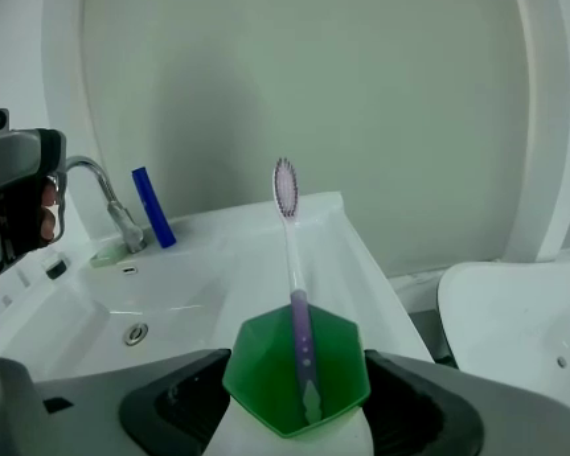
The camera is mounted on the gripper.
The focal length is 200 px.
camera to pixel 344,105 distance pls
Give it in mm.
468 mm
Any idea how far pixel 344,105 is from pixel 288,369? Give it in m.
0.566 m
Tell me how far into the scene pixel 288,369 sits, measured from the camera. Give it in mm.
80 mm
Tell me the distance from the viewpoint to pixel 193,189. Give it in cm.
58.7 cm
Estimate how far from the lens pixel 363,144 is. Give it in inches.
19.8 in
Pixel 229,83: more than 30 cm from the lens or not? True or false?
true
